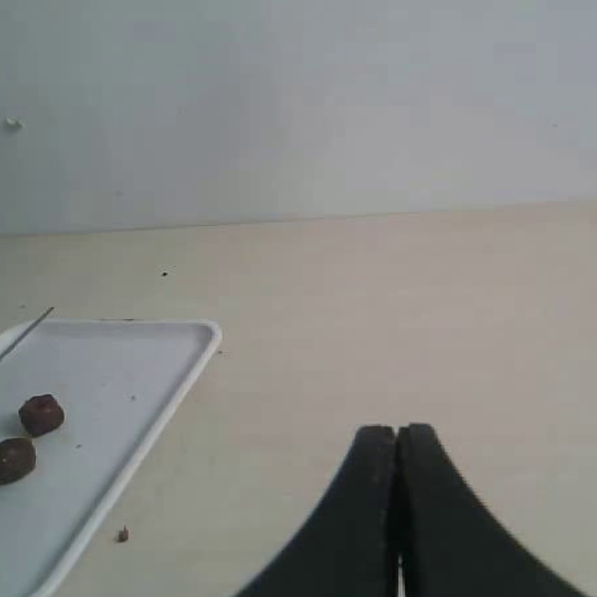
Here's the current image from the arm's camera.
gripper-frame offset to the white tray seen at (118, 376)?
19.1 centimeters to the left, 14.8 centimeters down, 32.4 centimeters forward
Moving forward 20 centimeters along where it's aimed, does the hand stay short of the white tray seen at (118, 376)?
Yes
